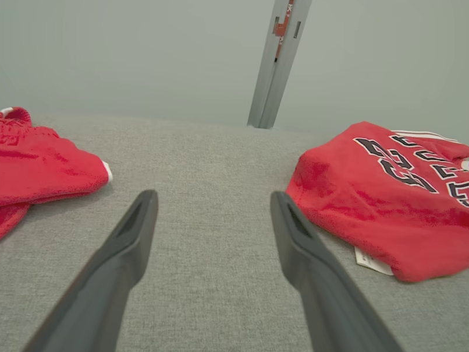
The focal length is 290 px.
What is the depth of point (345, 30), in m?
0.644
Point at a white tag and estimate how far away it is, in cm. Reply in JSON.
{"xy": [364, 259], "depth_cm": 24.0}
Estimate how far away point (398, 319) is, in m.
0.205
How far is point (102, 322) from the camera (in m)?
0.064
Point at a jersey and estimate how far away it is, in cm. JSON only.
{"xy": [387, 186], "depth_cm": 27.9}
